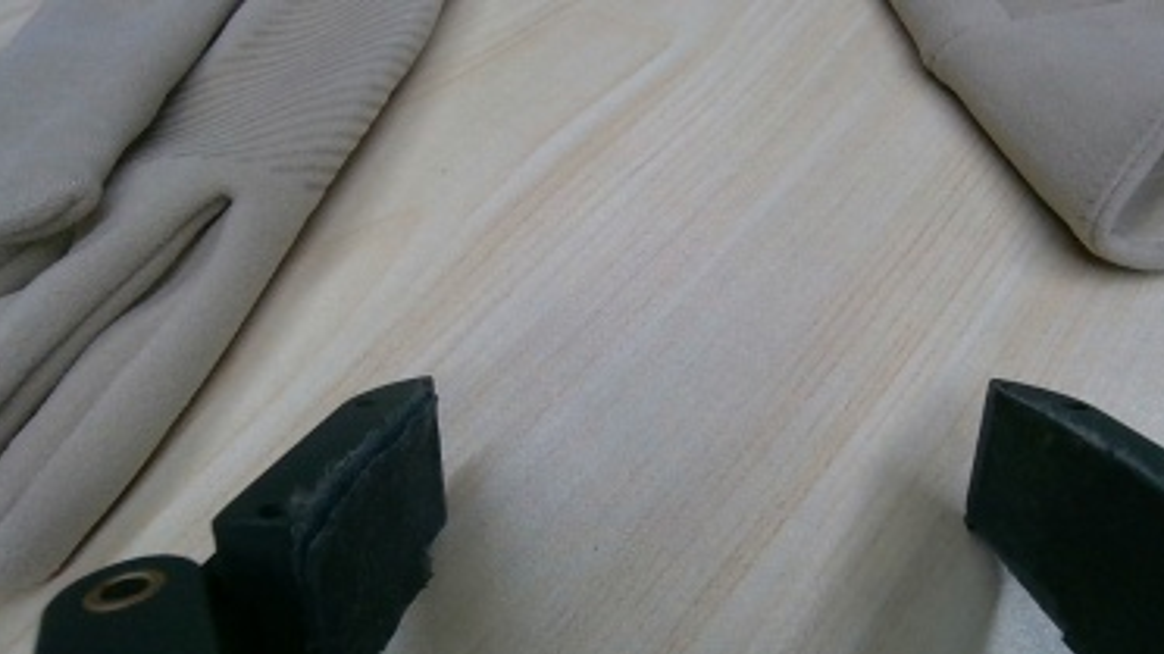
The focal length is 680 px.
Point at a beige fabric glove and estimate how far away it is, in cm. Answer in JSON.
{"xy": [107, 336], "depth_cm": 11.1}
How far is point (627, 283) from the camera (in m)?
0.127
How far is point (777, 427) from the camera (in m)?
0.114
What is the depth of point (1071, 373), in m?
0.118
